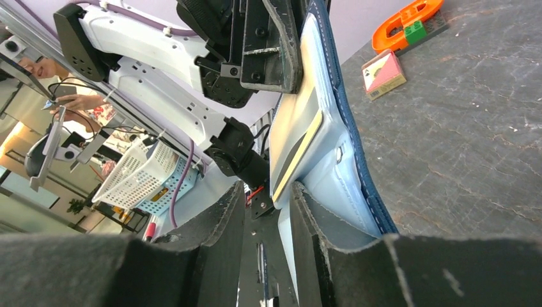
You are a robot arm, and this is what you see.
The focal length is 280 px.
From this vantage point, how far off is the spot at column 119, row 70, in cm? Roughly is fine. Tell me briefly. 43 cm.
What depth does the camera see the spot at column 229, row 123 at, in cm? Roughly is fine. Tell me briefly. I'd estimate 50 cm.
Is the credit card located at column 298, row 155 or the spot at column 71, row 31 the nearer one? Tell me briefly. The credit card located at column 298, row 155, it seems.
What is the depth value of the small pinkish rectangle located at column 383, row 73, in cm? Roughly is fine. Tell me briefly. That's 49 cm.
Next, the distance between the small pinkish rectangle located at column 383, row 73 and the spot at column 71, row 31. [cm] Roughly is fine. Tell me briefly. About 49 cm, straight-line.
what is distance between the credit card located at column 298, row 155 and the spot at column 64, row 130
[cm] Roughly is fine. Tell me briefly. They're about 86 cm apart.
